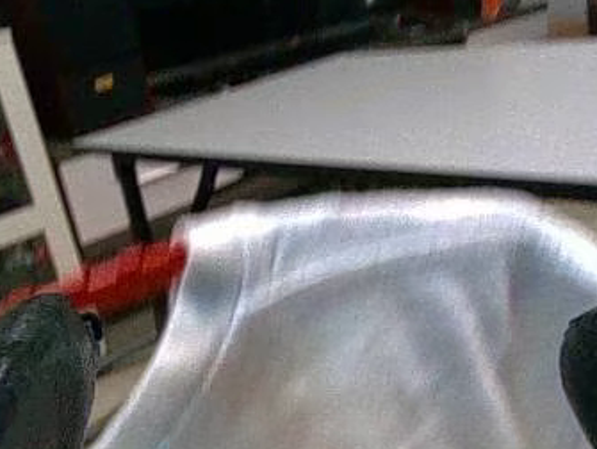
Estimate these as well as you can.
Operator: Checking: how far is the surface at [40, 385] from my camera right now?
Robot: 7.6 cm
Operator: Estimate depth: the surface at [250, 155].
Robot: 83.7 cm
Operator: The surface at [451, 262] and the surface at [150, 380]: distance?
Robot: 7.5 cm
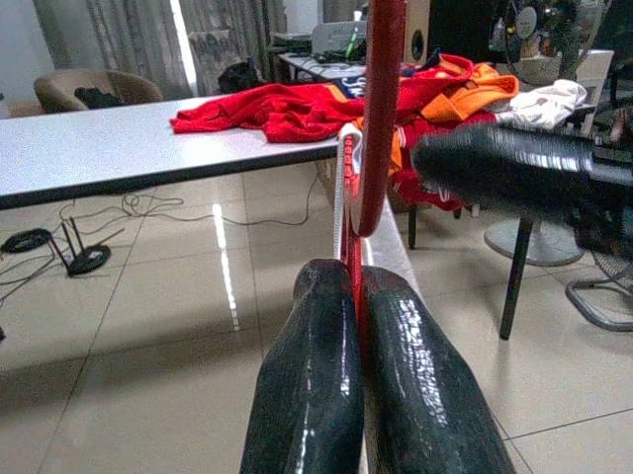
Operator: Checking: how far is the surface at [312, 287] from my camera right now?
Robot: 7.7 cm
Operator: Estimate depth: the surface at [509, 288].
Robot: 109.7 cm
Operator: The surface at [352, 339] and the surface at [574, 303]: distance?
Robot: 145.9 cm
